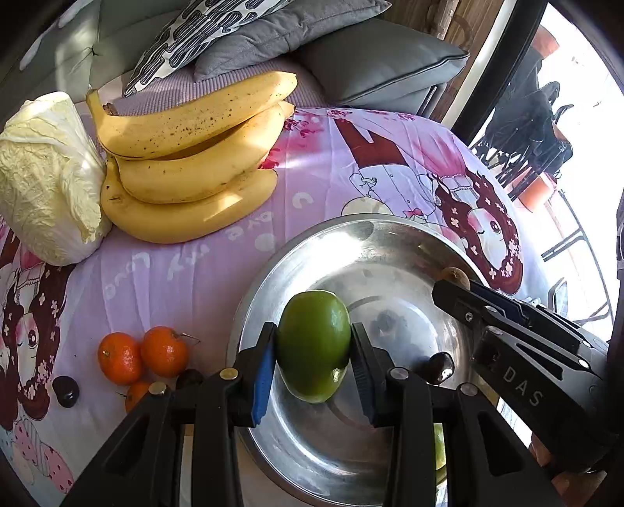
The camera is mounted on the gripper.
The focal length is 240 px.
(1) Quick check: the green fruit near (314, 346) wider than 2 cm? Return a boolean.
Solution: True
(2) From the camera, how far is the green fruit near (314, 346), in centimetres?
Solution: Roughly 9.9 cm.
